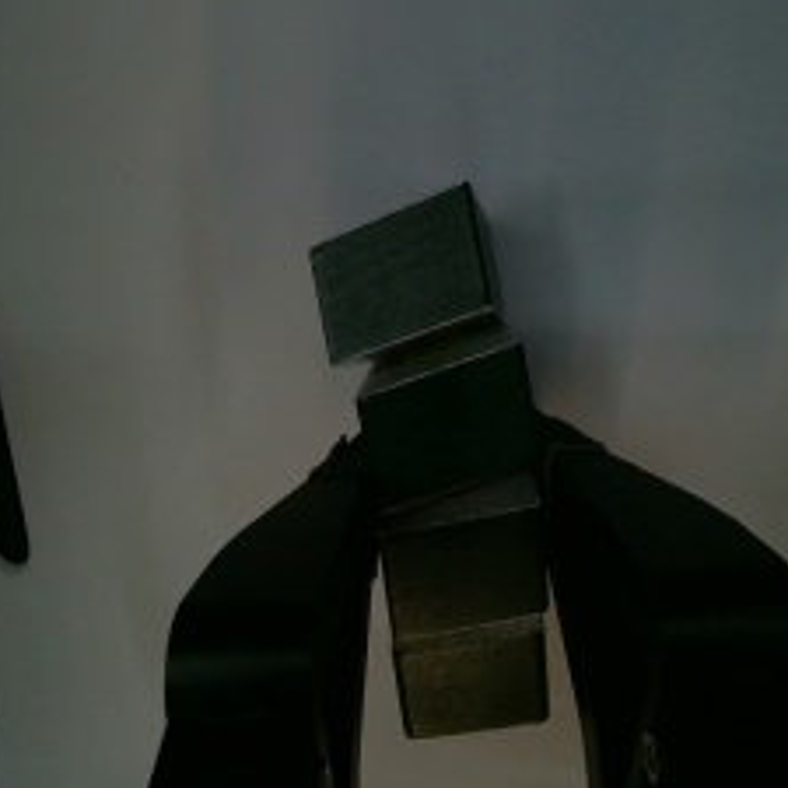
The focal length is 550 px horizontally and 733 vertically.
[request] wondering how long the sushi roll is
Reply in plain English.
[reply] The object referred to as the sushi roll is roughly 35mm long.
